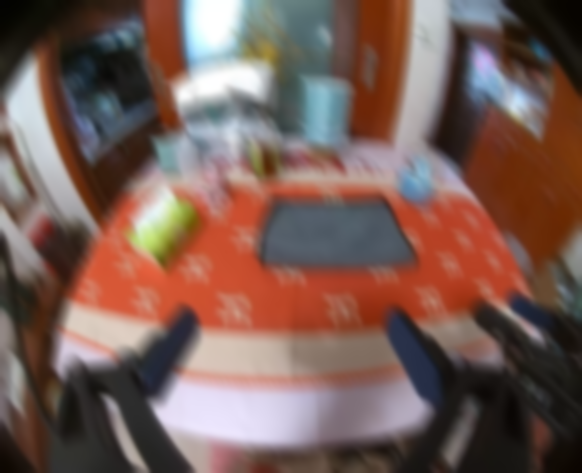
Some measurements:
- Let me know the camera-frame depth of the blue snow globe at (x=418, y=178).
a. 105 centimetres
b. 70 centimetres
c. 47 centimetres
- c
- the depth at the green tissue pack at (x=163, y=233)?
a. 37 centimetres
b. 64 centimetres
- a
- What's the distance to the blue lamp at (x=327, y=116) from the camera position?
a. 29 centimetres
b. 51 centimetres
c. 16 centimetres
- b
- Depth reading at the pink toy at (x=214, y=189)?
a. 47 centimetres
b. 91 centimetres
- a
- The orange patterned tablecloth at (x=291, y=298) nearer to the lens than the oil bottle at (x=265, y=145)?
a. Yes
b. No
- a
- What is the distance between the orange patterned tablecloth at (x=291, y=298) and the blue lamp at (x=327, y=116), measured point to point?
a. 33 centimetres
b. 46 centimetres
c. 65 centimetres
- b
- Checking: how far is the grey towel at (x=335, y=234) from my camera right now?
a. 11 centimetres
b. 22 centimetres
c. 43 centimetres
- c
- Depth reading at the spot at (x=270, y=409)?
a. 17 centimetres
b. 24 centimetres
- b
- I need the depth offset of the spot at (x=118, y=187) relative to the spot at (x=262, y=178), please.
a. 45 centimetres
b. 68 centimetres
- b
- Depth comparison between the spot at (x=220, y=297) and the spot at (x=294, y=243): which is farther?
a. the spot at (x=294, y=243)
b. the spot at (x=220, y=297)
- a
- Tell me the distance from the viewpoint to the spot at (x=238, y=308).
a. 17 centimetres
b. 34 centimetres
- b
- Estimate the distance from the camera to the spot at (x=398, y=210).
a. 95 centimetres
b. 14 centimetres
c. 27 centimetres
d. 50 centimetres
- d
